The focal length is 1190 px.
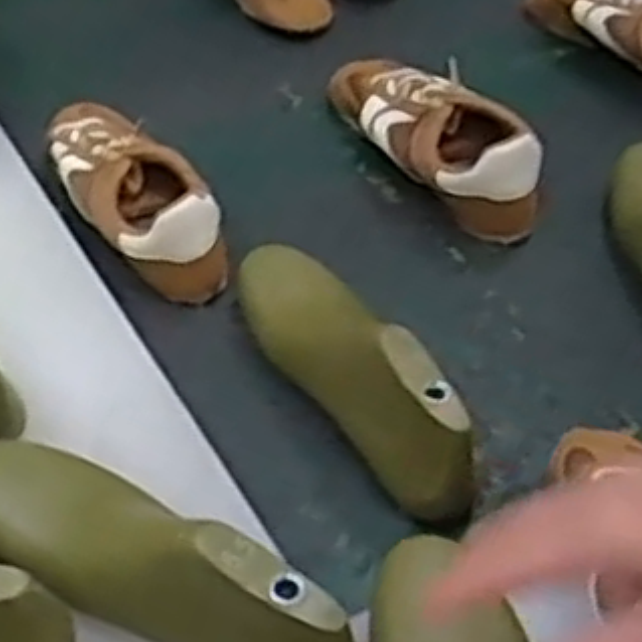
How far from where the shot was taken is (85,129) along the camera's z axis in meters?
0.862

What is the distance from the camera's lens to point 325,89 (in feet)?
3.261

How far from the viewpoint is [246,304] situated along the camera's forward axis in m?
0.790

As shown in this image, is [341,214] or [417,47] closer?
[341,214]

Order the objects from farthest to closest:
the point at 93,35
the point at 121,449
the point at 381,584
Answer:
the point at 93,35 → the point at 121,449 → the point at 381,584

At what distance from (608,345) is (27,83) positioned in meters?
0.508

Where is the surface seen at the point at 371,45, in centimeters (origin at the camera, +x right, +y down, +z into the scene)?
(4.1, -23.2, 102.9)

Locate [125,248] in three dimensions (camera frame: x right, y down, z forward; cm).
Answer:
(-13.0, -4.8, 78.9)

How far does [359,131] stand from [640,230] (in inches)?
8.73

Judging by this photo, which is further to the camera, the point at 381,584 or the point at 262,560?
the point at 381,584

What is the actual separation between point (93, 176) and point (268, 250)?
13.3 cm

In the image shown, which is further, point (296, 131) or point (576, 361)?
point (296, 131)

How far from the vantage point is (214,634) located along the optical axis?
1.741 ft

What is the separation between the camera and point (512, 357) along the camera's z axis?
2.624 feet

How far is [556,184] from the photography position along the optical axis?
901 mm

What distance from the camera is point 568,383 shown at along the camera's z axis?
2.586ft

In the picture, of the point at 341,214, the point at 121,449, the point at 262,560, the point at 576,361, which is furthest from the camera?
the point at 341,214

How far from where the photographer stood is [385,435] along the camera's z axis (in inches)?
27.09

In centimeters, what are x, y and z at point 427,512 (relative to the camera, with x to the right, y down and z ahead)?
(5.9, 10.8, 67.9)

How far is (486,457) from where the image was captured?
0.742 m

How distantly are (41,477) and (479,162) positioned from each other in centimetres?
40.5

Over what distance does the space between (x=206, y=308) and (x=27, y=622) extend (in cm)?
33.4

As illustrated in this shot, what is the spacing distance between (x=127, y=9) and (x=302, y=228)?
30.4 cm
